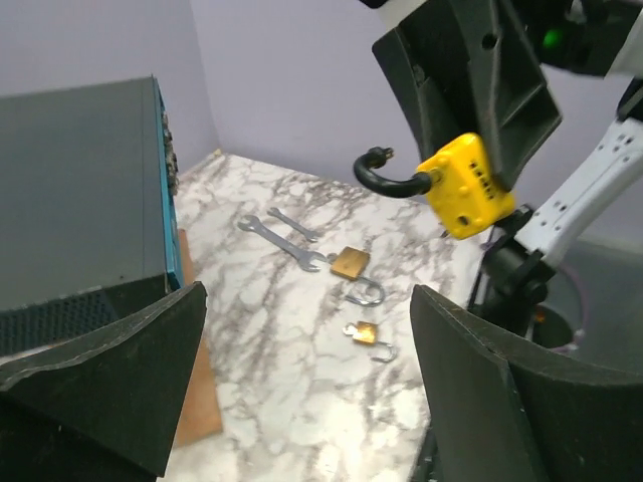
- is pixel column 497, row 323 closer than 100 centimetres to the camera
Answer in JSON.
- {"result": true}
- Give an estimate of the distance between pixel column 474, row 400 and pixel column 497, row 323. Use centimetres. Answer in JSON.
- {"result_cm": 57}
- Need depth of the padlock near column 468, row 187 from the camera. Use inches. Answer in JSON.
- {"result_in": 7}
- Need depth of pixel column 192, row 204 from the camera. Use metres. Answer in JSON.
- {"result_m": 0.89}
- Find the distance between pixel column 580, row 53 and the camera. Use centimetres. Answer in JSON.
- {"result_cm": 30}
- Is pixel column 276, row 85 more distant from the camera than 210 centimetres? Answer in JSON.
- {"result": false}
